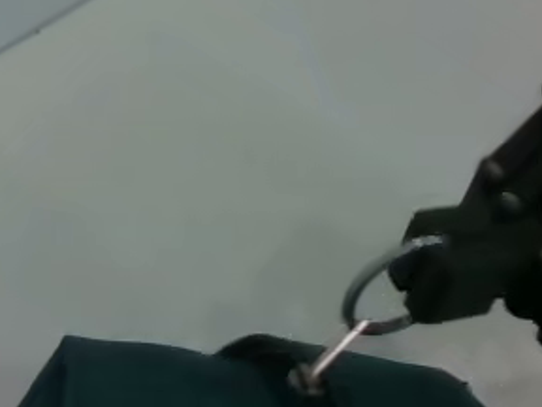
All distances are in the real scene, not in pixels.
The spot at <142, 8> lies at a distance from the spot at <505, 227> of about 345 mm.
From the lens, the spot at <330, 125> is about 590 mm away.
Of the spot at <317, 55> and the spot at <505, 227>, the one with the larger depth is the spot at <317, 55>.
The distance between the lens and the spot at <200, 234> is 515 mm.
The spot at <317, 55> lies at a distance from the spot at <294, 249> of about 145 mm.
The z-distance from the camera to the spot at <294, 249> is 524 mm.
